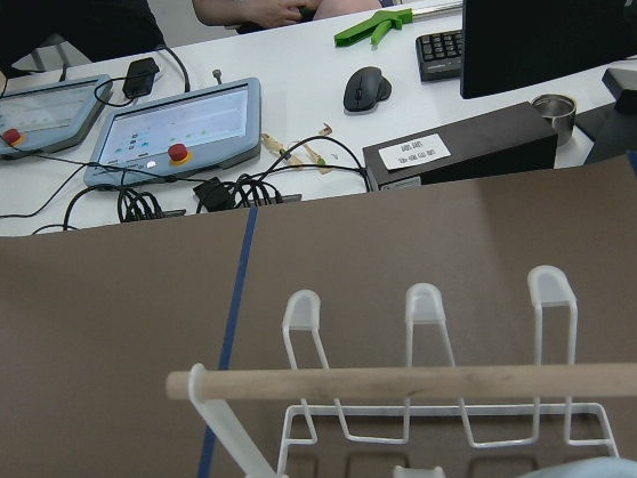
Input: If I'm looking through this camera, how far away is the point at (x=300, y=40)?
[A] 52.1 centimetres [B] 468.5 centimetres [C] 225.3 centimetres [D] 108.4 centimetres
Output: D
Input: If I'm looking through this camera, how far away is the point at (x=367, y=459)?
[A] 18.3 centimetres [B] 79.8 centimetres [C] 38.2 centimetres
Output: C
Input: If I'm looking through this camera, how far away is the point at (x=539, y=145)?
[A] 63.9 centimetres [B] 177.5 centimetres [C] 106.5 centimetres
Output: A
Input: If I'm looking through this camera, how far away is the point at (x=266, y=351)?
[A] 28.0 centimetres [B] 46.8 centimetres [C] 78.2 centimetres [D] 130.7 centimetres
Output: B
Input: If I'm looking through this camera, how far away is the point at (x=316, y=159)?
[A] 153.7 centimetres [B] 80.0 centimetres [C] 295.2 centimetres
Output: B
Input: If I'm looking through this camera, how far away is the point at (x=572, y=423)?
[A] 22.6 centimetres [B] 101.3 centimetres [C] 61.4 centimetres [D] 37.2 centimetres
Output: D
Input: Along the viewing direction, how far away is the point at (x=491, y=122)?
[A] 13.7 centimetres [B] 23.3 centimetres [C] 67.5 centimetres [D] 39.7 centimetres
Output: C
